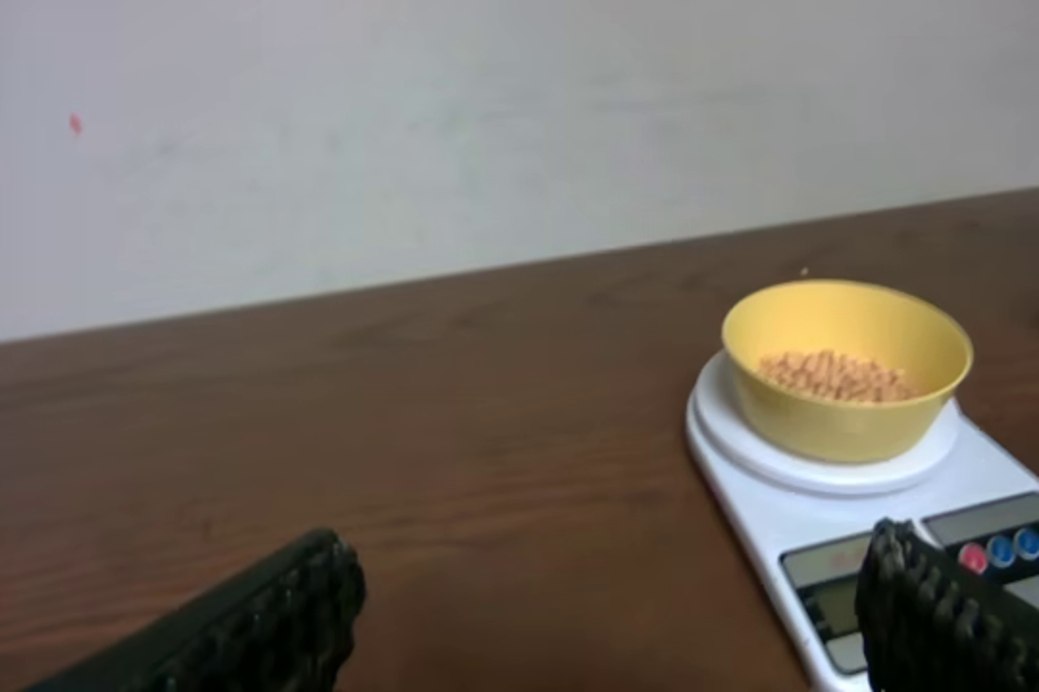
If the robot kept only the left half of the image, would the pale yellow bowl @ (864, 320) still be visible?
No.

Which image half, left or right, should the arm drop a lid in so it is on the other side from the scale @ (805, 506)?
Left.

